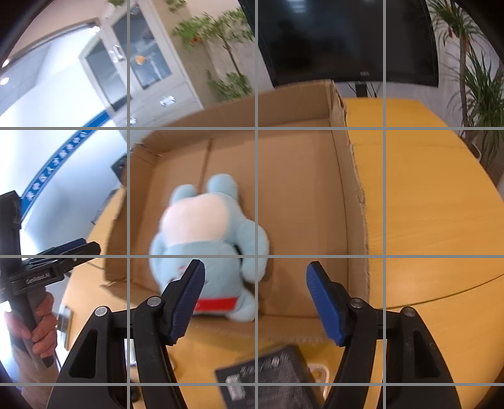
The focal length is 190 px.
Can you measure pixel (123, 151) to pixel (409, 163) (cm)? ~189.1cm
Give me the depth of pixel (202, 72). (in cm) ~106.5cm
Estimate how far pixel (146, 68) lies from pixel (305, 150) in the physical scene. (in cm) ~126.9cm
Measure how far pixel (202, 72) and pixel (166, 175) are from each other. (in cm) ~106.7cm
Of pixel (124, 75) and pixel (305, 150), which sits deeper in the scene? pixel (124, 75)
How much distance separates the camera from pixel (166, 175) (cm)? ~43.3cm
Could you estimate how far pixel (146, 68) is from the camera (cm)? ~88.8cm
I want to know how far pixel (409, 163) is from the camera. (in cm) ~33.4cm
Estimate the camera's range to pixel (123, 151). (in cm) ~139.8cm
